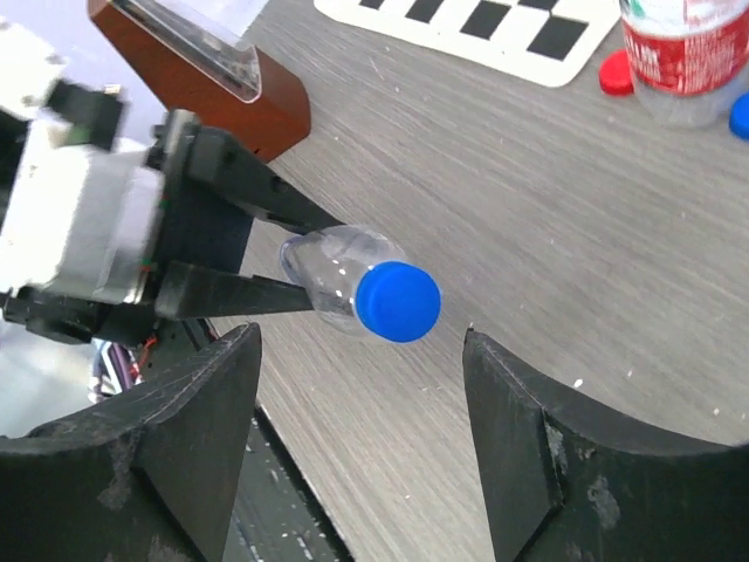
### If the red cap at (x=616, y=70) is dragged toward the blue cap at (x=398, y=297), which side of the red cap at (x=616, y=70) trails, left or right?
right

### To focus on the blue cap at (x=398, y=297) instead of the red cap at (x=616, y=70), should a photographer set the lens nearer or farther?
nearer

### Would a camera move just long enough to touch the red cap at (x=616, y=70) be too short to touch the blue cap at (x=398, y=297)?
no

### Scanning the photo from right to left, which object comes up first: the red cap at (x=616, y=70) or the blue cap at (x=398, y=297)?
the red cap

